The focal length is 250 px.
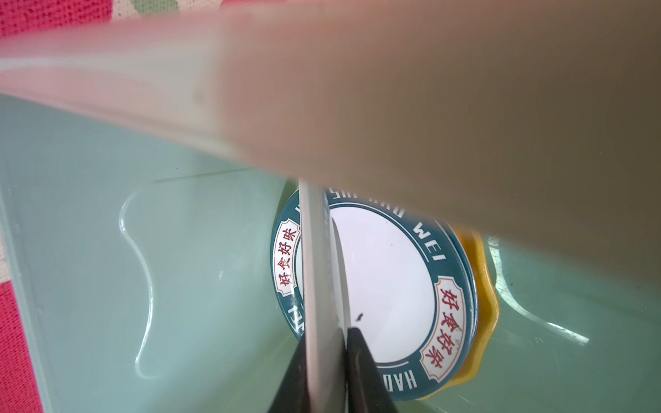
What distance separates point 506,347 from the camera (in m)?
0.19

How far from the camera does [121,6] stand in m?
0.17

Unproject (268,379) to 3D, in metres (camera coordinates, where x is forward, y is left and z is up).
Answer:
(0.243, 0.059, -0.154)

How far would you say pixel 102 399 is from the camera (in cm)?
17.7

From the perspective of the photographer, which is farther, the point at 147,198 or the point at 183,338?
the point at 183,338

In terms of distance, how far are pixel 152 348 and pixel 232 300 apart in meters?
0.07

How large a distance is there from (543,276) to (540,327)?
36 millimetres

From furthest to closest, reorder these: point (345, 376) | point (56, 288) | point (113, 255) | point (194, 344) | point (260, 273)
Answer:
1. point (260, 273)
2. point (194, 344)
3. point (113, 255)
4. point (56, 288)
5. point (345, 376)

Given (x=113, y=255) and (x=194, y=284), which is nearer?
(x=113, y=255)

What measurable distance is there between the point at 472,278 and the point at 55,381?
0.27m

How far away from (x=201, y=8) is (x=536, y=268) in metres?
0.32

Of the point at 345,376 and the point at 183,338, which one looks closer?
the point at 345,376

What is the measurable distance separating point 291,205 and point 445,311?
151 mm

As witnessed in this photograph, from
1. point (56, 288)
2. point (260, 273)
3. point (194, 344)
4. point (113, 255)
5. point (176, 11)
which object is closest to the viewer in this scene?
point (56, 288)

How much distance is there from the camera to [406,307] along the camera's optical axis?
0.20 metres

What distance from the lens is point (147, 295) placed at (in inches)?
7.57

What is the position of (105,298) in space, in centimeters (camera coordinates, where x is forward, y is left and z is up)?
(17.2, 15.4, -5.8)

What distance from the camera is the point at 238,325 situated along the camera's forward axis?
0.25m

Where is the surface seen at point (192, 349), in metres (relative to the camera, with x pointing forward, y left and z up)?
(0.219, 0.119, -0.115)

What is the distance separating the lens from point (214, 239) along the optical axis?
225mm

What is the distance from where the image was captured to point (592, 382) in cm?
16.7

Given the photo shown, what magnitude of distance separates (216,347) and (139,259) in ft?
0.34

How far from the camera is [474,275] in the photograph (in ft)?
0.55
